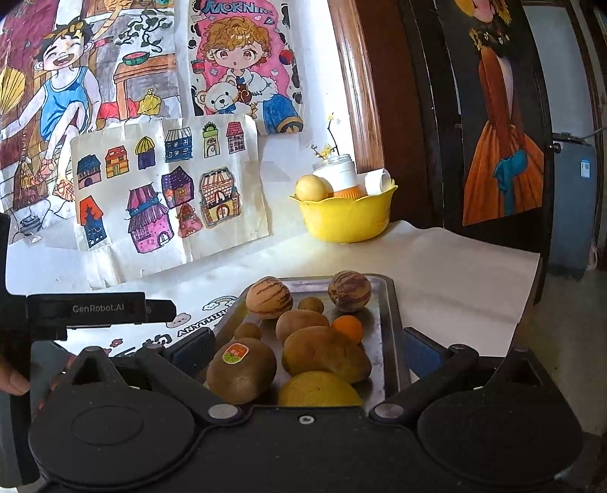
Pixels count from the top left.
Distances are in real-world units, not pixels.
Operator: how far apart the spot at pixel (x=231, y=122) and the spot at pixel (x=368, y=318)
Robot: 16.7 inches
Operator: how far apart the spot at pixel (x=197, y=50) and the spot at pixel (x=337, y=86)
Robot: 13.0 inches
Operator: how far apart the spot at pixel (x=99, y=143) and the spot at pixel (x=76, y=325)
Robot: 14.0 inches
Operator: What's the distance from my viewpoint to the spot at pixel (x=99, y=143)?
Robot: 13.0 inches
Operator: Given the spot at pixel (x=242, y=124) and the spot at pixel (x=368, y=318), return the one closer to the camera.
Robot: the spot at pixel (x=368, y=318)
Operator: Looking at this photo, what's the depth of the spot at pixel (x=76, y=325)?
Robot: 5.0 inches
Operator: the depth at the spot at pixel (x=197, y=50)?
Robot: 15.7 inches
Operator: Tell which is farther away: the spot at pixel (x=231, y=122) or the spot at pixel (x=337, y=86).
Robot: the spot at pixel (x=337, y=86)
